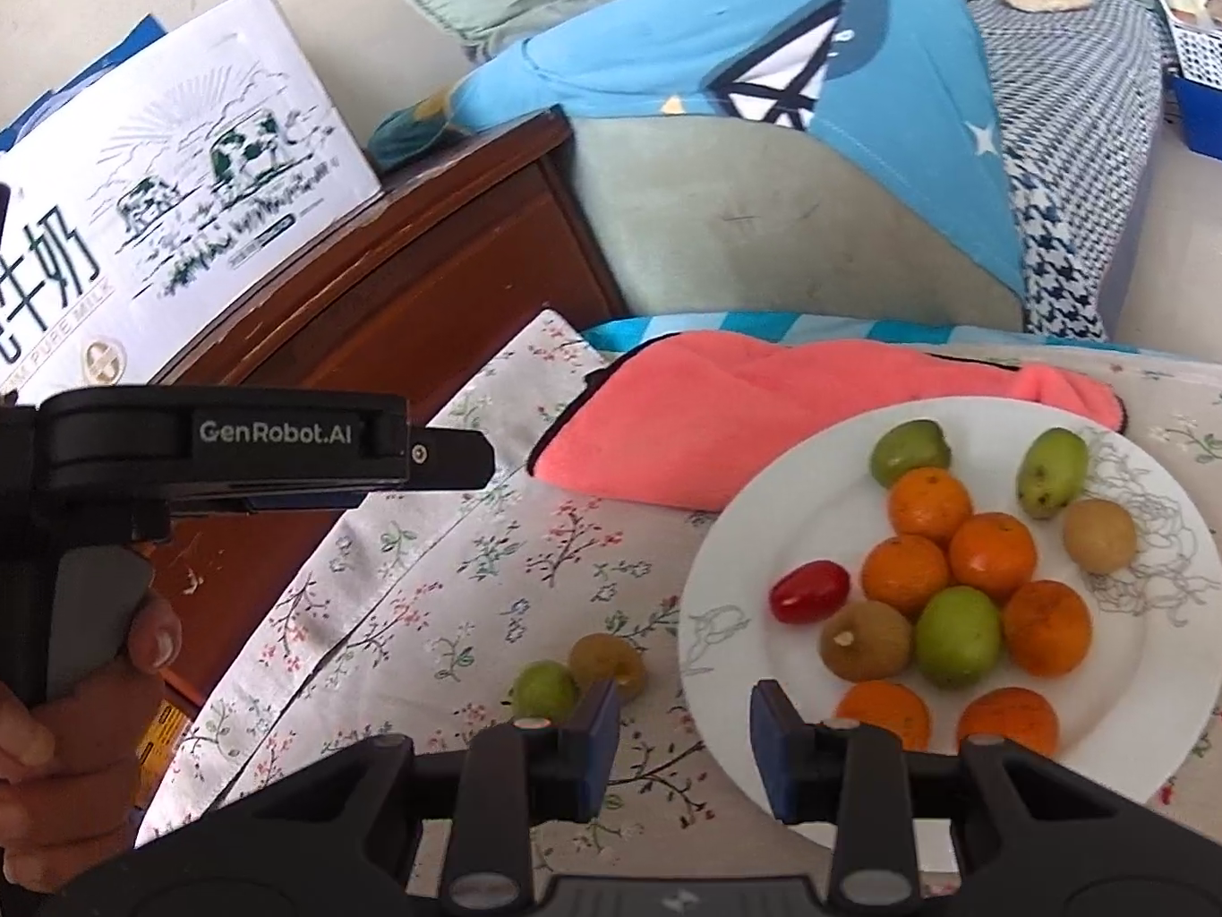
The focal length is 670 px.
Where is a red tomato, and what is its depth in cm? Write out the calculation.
Position in the image: (809, 592)
Opposite edges: (772, 613), (849, 574)
Size in pixels = √((849 − 772)² + (613 − 574)²) = 86 px
Real size ≈ 3.1 cm
Depth = focal length × real size ÷ size in pixels = 670 × 3.1 ÷ 86 = 24.2 cm
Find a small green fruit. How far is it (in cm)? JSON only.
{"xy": [545, 690], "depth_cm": 24.8}
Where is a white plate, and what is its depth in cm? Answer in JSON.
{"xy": [1163, 653], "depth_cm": 17.6}
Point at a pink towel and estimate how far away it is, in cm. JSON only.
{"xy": [778, 420], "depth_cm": 31.2}
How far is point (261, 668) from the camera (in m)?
0.339
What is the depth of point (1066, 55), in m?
0.620
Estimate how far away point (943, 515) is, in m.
0.230
